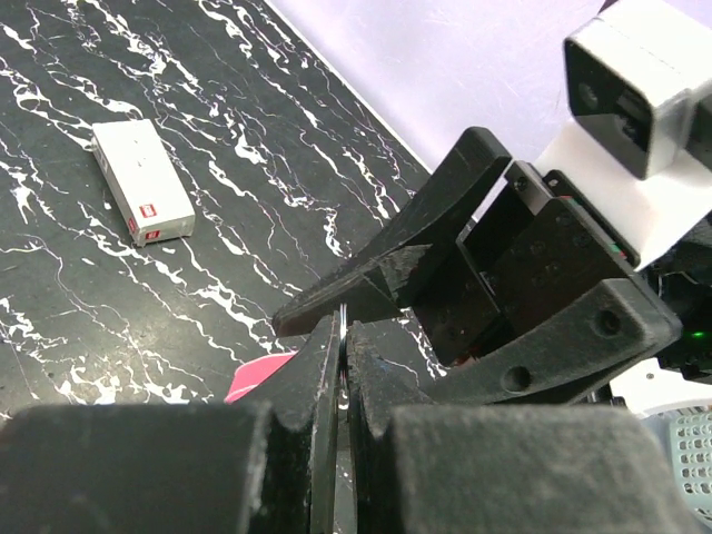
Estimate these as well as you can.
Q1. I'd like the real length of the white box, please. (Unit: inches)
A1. 4.7

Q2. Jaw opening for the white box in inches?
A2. 2.3

